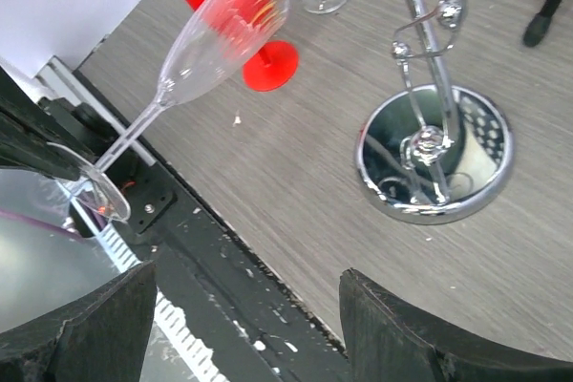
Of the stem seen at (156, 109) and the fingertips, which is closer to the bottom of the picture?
The fingertips.
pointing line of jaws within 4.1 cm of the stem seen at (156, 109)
No
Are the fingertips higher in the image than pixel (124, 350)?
Yes.
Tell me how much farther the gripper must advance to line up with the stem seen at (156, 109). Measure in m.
Approximately 0.145 m.
